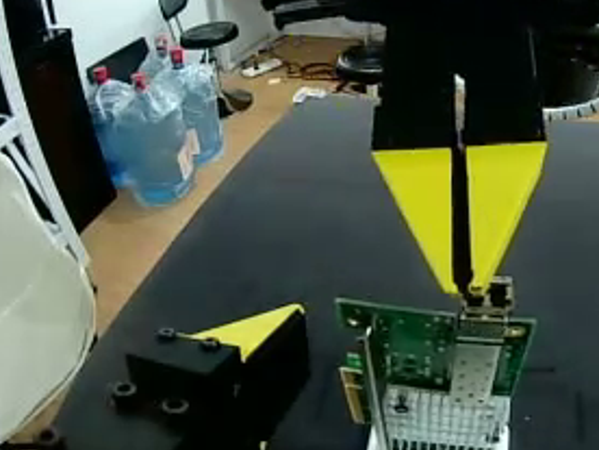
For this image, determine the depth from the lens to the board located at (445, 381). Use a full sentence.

The distance between the lens and the board located at (445, 381) is 0.159 metres.

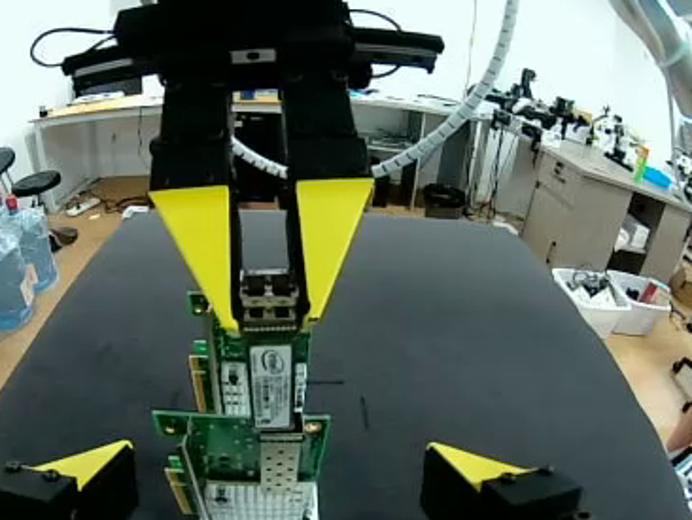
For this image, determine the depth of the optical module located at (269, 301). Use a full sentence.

The distance between the lens and the optical module located at (269, 301) is 0.111 metres.

